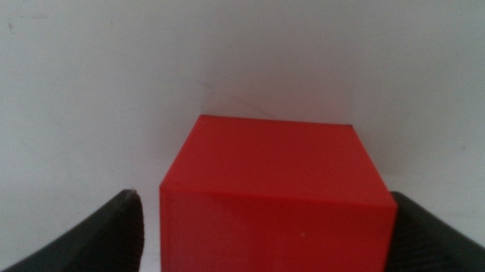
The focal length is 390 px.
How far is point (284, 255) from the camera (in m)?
0.094
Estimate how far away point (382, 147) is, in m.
0.133
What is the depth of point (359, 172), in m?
0.105
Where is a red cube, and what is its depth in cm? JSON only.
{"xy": [275, 194], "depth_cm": 9.0}
